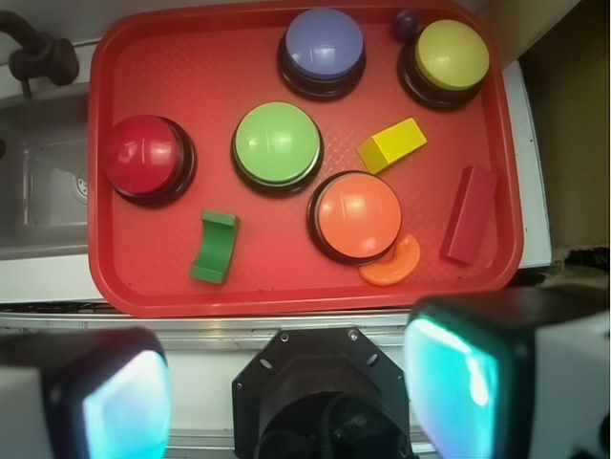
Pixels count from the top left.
For this image, determine the depth of pixel <138, 298>. (Unit: centimetres) 28.5
The dark green arched block is how far from the camera, in centimetres? 27.8
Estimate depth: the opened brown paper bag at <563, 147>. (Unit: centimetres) not in the image
Point to an orange button, then give the depth in centimetres. <356, 215>, 26.6 centimetres
Any green button in view? Answer yes or no. yes
I'm wondering how far the red button at <148, 158> is from pixel <587, 23>. (Unit: centimetres) 42.3
How far does pixel <545, 61> lie from the point of view of this shot, in centimetres? 30.6
